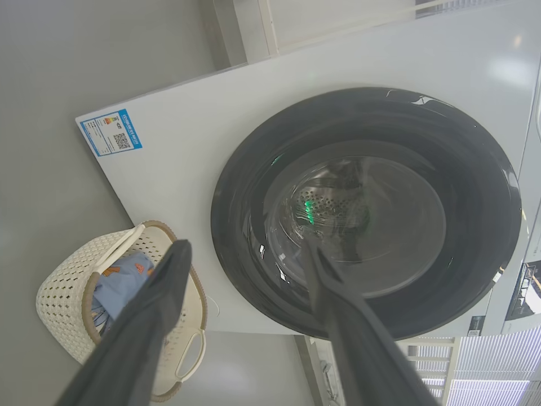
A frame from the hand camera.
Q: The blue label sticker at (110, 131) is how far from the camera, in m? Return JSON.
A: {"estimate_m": 0.475}
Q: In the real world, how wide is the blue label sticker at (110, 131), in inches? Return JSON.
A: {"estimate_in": 2.6}
